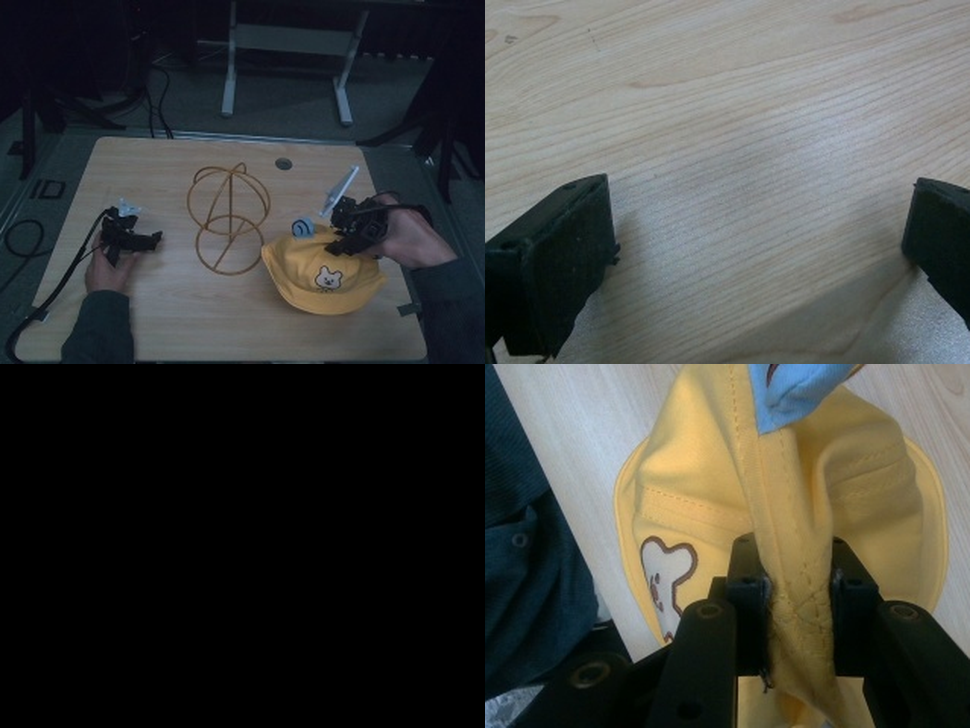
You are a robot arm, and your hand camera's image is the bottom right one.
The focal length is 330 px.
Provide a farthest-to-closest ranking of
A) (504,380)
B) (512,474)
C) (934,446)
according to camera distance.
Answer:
1. (512,474)
2. (504,380)
3. (934,446)

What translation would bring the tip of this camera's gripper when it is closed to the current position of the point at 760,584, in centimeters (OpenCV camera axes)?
(-1.0, 0.3, -3.2)

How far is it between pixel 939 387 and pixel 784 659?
289 mm

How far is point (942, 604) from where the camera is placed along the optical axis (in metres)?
0.276

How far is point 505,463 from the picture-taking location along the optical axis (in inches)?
12.98

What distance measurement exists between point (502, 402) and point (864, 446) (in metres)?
0.327

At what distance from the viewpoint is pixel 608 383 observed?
0.921 feet

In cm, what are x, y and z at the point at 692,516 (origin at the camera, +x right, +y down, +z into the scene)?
(-1.4, -1.2, 13.4)

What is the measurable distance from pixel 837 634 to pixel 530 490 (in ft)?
1.134

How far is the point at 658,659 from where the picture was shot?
2.78 inches

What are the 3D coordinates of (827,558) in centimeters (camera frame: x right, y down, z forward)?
(2.7, 0.3, 8.6)

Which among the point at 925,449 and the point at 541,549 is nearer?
the point at 925,449

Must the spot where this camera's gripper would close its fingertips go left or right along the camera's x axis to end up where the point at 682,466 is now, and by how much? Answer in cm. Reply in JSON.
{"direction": "left", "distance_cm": 3.6}

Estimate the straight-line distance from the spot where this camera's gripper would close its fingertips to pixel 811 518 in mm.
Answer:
30

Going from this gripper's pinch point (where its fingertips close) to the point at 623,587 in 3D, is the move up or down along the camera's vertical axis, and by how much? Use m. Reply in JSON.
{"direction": "down", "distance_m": 0.030}

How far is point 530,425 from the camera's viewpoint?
0.946 ft

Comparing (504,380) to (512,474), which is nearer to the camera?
(504,380)

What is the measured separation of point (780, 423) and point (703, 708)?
0.213ft

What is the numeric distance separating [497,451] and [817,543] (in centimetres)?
35.1

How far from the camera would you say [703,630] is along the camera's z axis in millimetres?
68

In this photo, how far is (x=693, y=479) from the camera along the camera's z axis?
13.2cm

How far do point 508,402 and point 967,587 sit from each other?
440 mm

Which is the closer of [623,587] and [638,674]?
[638,674]

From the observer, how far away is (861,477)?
127mm

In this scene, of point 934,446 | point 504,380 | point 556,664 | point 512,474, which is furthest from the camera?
point 556,664

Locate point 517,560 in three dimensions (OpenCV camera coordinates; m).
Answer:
(-0.186, 0.013, 0.308)

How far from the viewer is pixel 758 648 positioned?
0.267 ft
